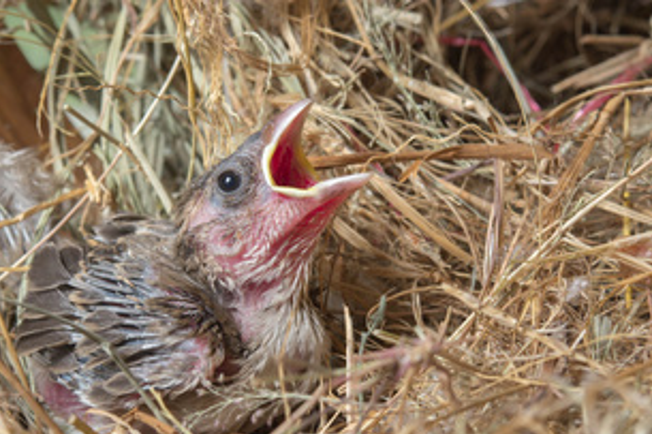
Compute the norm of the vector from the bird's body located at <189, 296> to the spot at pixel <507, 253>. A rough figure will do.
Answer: approx. 60 mm
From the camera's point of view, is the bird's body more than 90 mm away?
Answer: yep
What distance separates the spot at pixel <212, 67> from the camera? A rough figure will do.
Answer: approx. 213 mm
